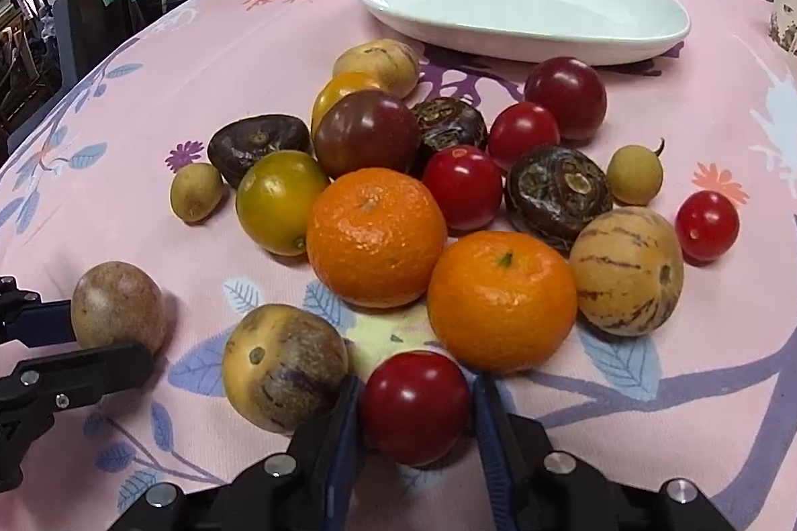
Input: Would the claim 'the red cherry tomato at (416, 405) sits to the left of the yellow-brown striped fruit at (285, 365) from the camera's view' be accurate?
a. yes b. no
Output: b. no
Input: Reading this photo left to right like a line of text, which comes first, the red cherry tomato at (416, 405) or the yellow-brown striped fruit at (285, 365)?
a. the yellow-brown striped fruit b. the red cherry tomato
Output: a. the yellow-brown striped fruit
